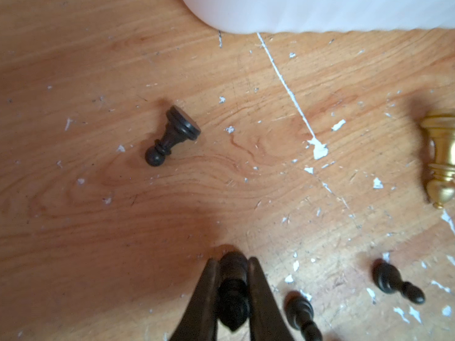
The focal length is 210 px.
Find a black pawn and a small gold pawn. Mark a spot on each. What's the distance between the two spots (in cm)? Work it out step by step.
Black pawn: at (182, 130), depth ≈ 10.6 cm
Small gold pawn: at (454, 126), depth ≈ 11.8 cm
Difference in the image plane ≈ 15.3 cm
Depth difference = 11.8 − 10.6 = 1.2 cm
Total distance = √(difference in the image plane² + depth difference²) = √(15.3² + 1.2²) = 15.3 cm
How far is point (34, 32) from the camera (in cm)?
12.2
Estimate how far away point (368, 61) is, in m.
0.141
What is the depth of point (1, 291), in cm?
10.6
